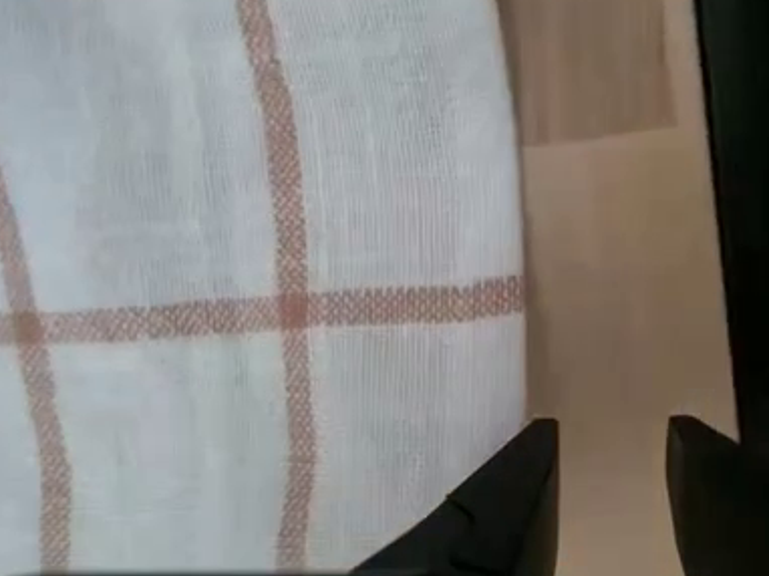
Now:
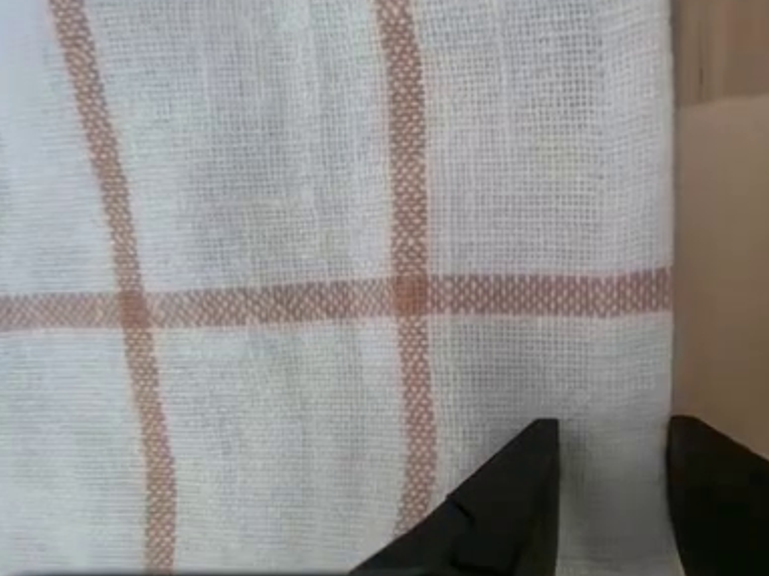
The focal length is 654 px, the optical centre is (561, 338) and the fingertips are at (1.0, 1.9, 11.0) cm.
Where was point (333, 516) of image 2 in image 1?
[222, 516]
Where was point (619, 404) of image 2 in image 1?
[477, 401]
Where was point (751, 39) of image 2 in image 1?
[580, 89]
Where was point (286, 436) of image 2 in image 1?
[177, 442]
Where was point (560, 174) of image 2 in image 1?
[421, 200]
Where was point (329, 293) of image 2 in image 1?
[215, 310]
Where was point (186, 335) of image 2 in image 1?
[81, 351]
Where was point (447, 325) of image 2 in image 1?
[324, 336]
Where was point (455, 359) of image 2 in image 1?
[333, 366]
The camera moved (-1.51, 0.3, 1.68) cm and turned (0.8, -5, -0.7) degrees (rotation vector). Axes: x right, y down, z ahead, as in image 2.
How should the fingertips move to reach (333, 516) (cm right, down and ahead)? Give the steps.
In image 1: (222, 516)
Lens distortion: small
With the camera's turn undone = (222, 516) rotated by (-0.8, 5, 0.7) degrees = (288, 515)
Disparity in x = 288 − 333 = -45 px
Pixels from centre = 288 − 561 = -273 px
Depth = (focal length × move right − pixels from centre × move ahead) / disparity = (654 × (-1.51) − (-273) × 1.68) / (-45) = (-987.54 − (-458.64)) / (-45) = -528.9 / (-45) = 11.8 cm
Right of the camera = (x − centre x) × depth / focal length = (333 − 561) × 11.8 / 654 = -4.1 cm
Down from the camera = (y − centre y) × depth / focal length = (516 − 338) × 11.8 / 654 = 3.2 cm
Offset = (right, down, depth) − fingertips = (-4.1, 3.2, 11.8) − (1.0, 1.9, 11.0) = (-5.1, 1.3, 0.8) cm
Is that point where the fingertips would close? no
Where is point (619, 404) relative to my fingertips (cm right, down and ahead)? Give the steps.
In image 1: (477, 401)
Lens distortion: small
With the camera's turn undone = (477, 401) rotated by (-0.8, 5, 0.7) degrees = (534, 409)
Disparity in x = 534 − 619 = -85 px
Pixels from centre = 534 − 561 = -27 px
Depth = (focal length × move right − pixels from centre × move ahead) / disparity = (654 × (-1.51) − (-27) × 1.68) / (-85) = (-987.54 − (-45.36)) / (-85) = -942.18 / (-85) = 11.1 cm
Right of the camera = (x − centre x) × depth / focal length = (619 − 561) × 11.1 / 654 = 1.0 cm
Down from the camera = (y − centre y) × depth / focal length = (404 − 338) × 11.1 / 654 = 1.1 cm
Offset = (right, down, depth) − fingertips = (1.0, 1.1, 11.1) − (1.0, 1.9, 11.0) = (0.0, -0.8, 0.1) cm
Is that point where the fingertips would close? yes
